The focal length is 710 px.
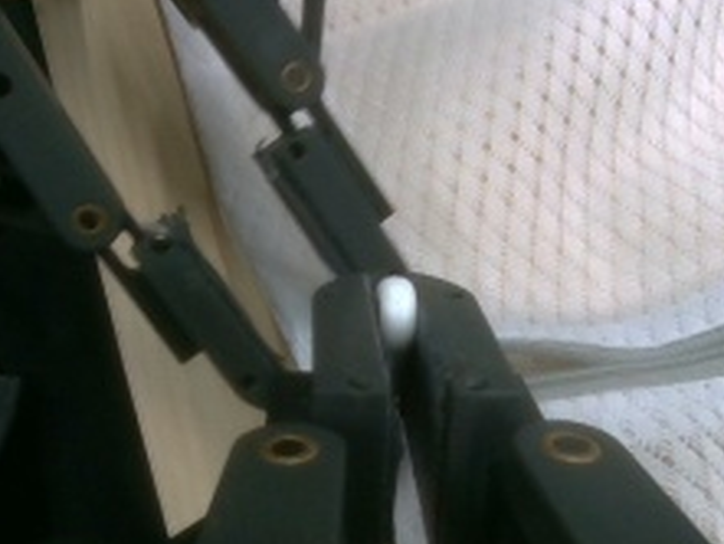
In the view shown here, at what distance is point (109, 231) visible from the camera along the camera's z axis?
0.113 m

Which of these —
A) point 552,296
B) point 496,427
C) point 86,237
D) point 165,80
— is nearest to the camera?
point 496,427

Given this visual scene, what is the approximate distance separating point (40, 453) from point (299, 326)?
9.8 cm

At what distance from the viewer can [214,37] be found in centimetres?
11.9

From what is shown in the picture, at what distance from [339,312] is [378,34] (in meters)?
0.117

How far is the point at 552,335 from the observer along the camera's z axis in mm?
154

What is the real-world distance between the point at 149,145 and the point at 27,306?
6.8 cm

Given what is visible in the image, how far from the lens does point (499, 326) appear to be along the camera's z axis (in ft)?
0.510

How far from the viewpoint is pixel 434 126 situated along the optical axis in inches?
6.85

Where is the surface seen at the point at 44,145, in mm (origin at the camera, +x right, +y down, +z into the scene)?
(-50, -20, 108)

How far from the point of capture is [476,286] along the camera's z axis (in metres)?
0.159

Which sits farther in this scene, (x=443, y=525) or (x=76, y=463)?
(x=76, y=463)

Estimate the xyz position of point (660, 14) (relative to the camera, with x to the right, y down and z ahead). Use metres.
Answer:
(0.074, -0.064, 0.182)

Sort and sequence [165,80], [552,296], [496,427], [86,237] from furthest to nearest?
[165,80] → [552,296] → [86,237] → [496,427]

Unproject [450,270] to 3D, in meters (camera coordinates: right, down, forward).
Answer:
(0.019, 0.000, 0.161)

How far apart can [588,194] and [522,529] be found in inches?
4.52

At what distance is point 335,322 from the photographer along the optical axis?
3.42 inches

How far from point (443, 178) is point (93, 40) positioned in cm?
10.3

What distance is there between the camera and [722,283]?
15.6 cm

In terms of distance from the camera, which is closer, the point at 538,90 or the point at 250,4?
the point at 250,4

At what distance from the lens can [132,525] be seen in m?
0.194

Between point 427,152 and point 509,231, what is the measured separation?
2.7 cm
